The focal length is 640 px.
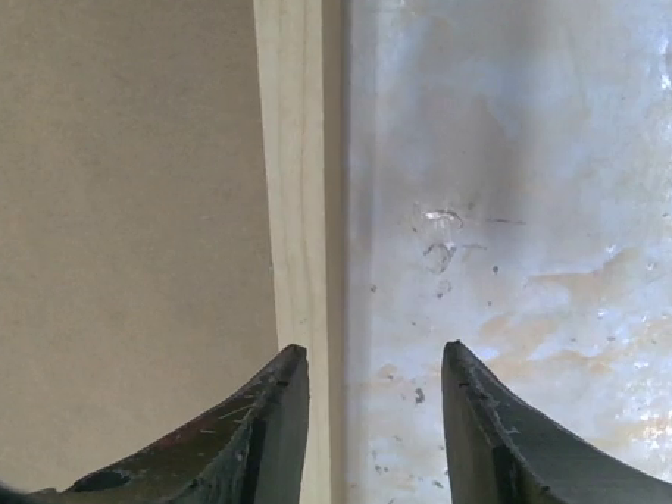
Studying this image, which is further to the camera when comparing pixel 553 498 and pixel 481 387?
pixel 481 387

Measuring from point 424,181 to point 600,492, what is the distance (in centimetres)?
10.9

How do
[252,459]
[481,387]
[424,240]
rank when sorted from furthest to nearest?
[424,240] > [481,387] > [252,459]

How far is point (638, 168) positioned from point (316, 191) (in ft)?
0.258

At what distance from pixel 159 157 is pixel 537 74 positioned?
0.101 metres

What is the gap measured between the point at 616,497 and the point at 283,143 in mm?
118

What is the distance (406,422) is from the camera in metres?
0.209

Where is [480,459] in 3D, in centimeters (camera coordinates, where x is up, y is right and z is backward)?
(-2.9, 2.0, -8.6)

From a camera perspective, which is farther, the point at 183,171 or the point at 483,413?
the point at 183,171

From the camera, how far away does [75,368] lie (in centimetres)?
23.1

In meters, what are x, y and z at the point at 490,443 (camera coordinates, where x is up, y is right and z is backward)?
(-0.026, 0.021, -0.085)

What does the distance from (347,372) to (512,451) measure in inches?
4.95

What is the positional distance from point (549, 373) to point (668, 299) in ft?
0.135

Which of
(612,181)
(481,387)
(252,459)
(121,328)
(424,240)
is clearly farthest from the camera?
(121,328)

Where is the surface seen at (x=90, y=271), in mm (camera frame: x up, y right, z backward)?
(-6, -76, -205)

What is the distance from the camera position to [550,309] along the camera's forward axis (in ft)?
0.564

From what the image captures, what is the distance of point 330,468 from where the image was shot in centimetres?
21.5

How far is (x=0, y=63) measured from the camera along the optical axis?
0.176m

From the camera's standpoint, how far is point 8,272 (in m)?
0.214

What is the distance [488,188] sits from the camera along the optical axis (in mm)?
159

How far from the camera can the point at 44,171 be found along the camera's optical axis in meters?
0.190

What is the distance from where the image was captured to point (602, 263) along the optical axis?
0.161 metres

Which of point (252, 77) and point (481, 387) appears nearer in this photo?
point (481, 387)
